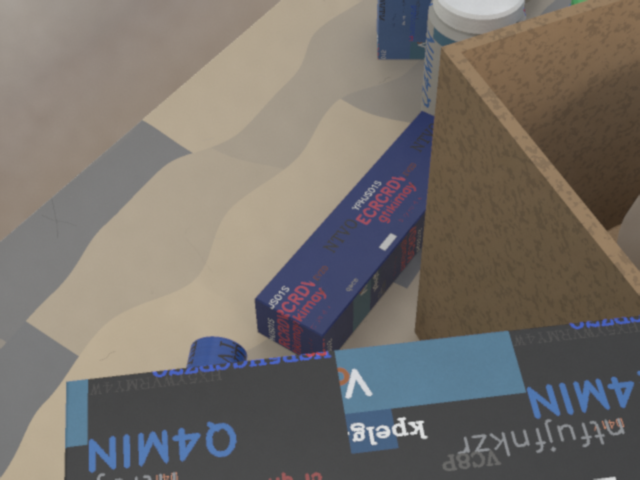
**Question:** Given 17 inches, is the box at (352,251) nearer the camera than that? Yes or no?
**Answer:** no

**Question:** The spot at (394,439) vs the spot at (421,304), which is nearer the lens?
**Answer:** spot at (394,439)

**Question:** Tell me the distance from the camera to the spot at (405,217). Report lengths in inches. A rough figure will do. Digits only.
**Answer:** 26

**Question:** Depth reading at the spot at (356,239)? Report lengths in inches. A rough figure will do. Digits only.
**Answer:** 26

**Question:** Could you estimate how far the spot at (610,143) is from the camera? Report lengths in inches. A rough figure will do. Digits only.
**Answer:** 23

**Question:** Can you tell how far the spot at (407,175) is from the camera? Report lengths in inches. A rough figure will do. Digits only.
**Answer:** 27

